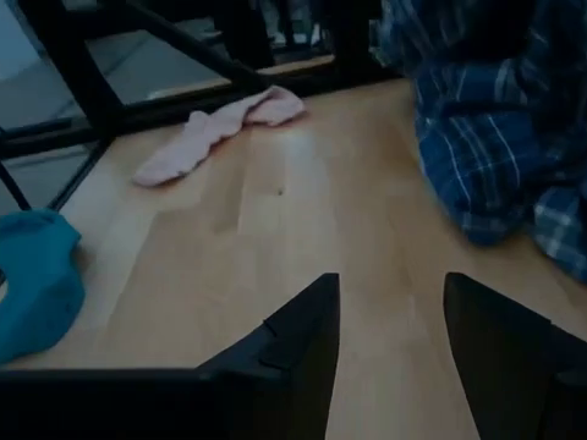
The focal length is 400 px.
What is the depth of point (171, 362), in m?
0.248
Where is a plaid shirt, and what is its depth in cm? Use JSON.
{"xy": [539, 163], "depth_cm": 27.4}
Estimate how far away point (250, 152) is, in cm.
45.4
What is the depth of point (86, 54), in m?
0.504
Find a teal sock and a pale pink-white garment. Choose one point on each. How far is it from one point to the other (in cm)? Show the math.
Teal sock: pixel (37, 238), depth ≈ 33.6 cm
Pale pink-white garment: pixel (270, 108), depth ≈ 51.2 cm
Gap in the image plane ≈ 23.0 cm
Depth gap = 51.2 − 33.6 = 17.6 cm
Straight-line distance = √(gap in the image plane² + depth gap²) = √(23.0² + 17.6²) = 29.0 cm
